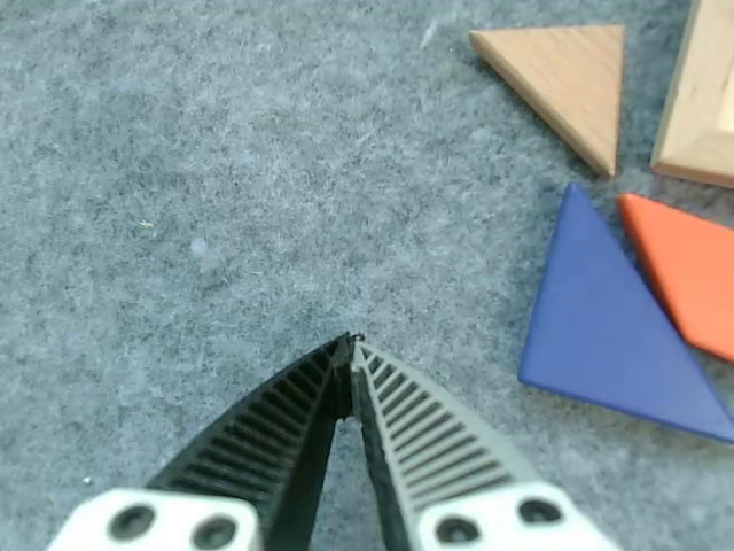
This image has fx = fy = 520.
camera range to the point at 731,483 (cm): 11.6
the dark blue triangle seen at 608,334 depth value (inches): 4.5
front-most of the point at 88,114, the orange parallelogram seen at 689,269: orange parallelogram seen at 689,269
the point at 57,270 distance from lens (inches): 6.3
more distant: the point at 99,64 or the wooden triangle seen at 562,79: point at 99,64
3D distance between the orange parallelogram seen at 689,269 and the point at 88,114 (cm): 17.0
